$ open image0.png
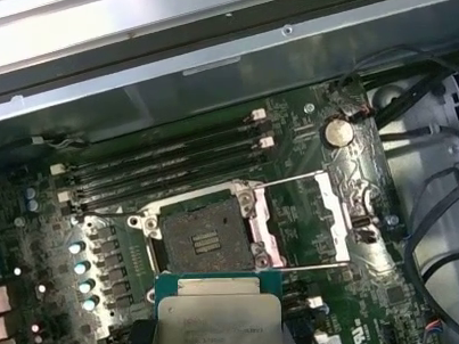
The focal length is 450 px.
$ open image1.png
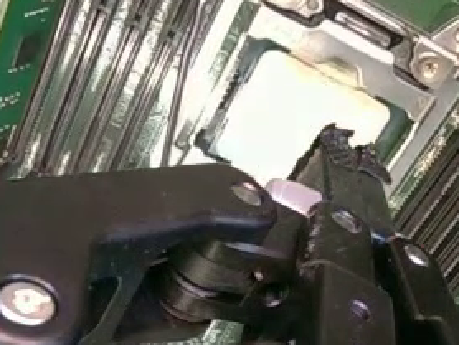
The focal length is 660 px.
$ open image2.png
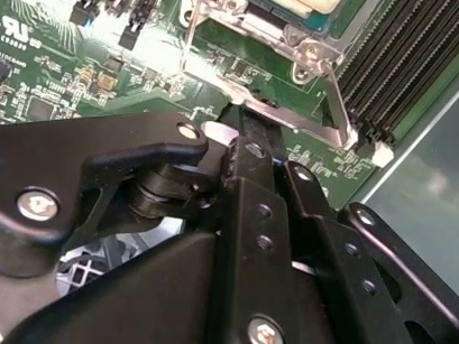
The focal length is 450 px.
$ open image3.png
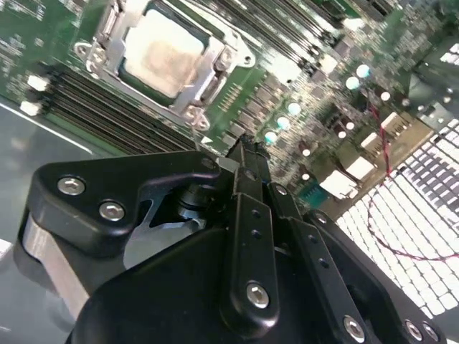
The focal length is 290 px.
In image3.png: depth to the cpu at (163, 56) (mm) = 180
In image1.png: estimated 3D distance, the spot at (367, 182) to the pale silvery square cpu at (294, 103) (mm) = 51
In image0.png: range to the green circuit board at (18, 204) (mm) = 321
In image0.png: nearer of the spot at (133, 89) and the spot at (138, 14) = spot at (133, 89)
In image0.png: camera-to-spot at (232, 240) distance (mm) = 325
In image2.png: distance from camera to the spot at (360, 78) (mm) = 200
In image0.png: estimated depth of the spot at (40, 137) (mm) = 285
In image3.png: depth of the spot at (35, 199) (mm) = 67
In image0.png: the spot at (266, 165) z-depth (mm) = 334
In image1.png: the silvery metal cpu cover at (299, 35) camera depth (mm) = 186
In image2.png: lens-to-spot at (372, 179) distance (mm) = 232
